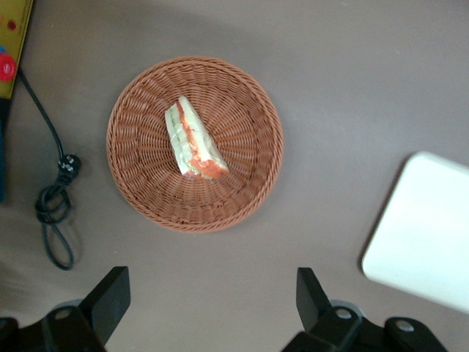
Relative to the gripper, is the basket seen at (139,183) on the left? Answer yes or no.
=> Yes.
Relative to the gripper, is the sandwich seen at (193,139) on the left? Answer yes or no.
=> Yes.
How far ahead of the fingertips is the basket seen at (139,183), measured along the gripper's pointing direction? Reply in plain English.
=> 0.344m forward.
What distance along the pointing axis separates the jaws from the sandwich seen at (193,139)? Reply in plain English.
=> I'd say 0.270m.
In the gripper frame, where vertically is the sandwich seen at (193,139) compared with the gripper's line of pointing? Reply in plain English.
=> A correction of 0.068m up.
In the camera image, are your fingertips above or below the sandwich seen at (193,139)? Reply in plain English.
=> The fingertips appear below the sandwich seen at (193,139) in the camera image.
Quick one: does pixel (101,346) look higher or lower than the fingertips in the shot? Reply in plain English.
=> In the shot, pixel (101,346) appears lower than the fingertips.
